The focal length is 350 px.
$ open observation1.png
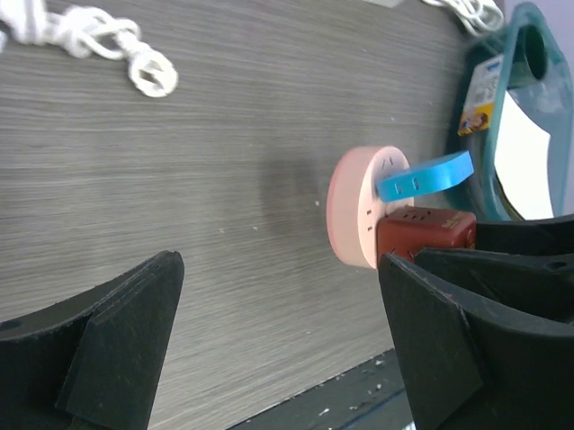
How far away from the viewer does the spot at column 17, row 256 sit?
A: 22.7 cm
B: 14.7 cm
A
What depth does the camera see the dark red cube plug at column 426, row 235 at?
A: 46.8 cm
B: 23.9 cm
B
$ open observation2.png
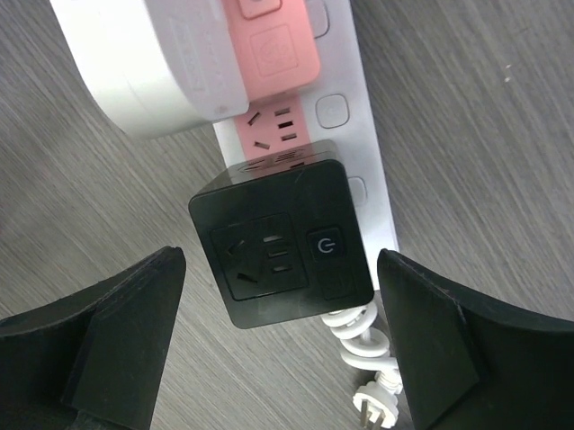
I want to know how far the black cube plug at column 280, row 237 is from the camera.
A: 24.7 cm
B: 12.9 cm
B
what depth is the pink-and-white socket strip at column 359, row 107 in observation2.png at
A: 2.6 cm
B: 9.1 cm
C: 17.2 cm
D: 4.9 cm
C
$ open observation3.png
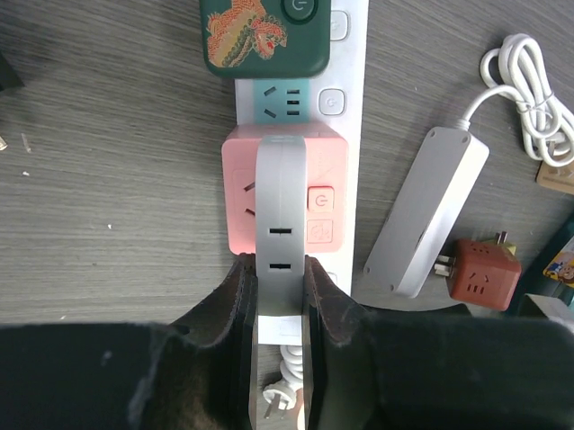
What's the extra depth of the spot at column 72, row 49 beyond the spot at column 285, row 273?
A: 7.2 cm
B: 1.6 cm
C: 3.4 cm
A
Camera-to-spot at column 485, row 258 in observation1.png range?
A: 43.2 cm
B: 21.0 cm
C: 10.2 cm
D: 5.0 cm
B
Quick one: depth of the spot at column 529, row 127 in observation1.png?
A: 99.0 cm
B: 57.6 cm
B
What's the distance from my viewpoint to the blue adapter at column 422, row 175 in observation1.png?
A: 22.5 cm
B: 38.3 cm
A
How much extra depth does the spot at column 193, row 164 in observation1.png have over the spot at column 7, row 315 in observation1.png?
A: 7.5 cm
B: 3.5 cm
A
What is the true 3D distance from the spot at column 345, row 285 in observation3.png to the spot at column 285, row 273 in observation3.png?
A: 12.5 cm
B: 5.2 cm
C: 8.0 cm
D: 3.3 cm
A
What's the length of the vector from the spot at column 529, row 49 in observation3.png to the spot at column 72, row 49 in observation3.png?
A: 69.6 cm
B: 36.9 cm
B
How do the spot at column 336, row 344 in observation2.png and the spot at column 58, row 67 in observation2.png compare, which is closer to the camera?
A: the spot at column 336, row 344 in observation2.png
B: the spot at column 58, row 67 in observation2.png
B
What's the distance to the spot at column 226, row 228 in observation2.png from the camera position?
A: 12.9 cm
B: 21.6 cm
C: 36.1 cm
A
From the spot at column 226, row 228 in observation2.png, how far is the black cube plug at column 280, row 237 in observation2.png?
2.0 cm
